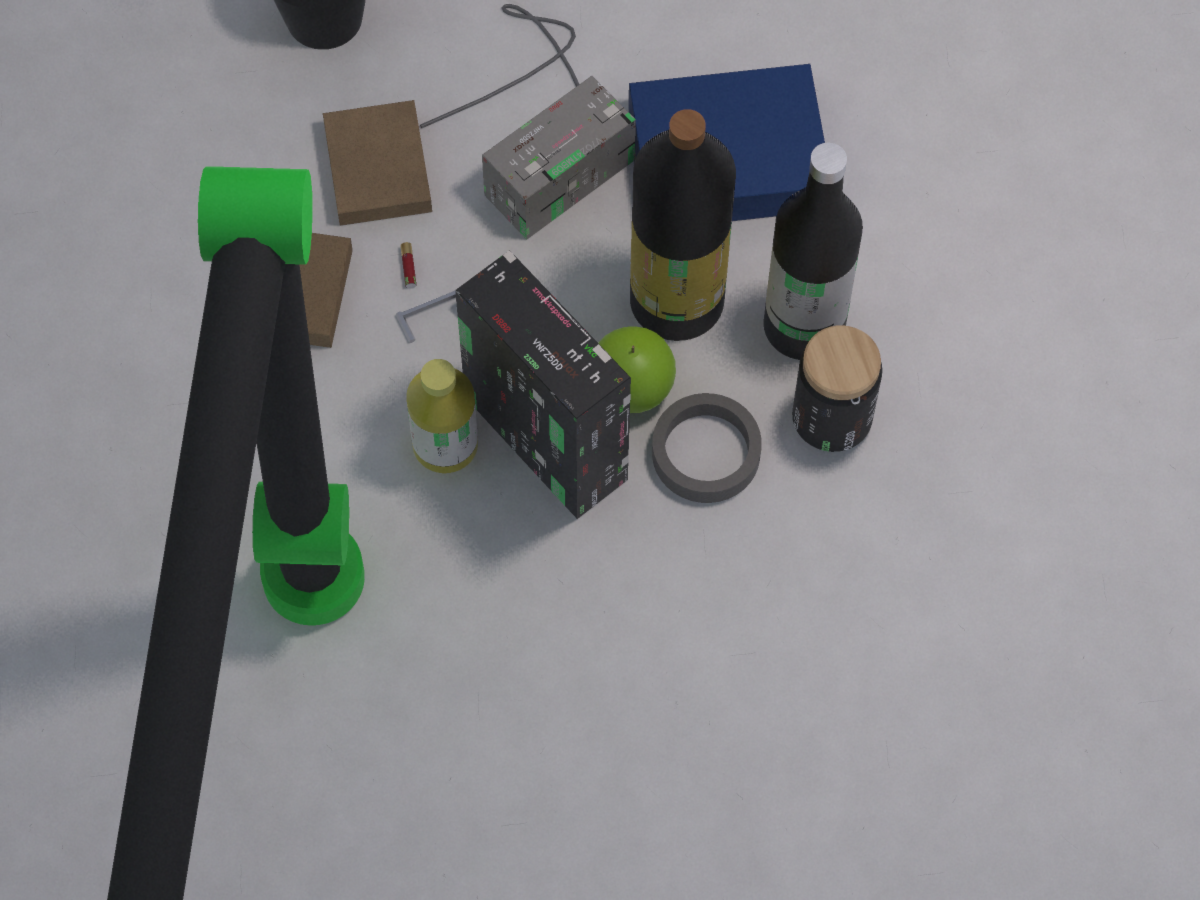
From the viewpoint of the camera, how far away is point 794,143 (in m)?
2.72

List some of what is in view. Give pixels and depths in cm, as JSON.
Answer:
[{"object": "box", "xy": [325, 285], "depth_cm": 268.0}]

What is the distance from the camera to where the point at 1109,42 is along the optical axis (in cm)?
282.2

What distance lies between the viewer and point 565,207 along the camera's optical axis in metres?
2.73

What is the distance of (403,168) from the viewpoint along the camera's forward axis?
2.73 metres

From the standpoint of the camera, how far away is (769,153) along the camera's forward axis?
2.72m

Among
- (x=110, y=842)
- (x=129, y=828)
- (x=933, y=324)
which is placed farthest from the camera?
(x=933, y=324)

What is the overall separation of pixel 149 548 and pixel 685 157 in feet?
1.97

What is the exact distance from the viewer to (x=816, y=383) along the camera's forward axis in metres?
2.54

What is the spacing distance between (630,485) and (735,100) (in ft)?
1.28

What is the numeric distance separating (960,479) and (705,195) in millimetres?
375

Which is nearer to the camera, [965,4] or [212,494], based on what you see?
[212,494]

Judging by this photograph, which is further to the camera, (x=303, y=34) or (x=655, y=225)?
(x=303, y=34)

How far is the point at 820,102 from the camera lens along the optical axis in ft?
9.16

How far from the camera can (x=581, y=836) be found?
2488mm

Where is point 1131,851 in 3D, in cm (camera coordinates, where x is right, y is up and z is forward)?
(45.3, -34.2, 248.5)

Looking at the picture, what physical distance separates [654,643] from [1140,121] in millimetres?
710

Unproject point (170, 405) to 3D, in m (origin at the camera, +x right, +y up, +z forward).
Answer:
(-0.391, 0.041, 2.657)
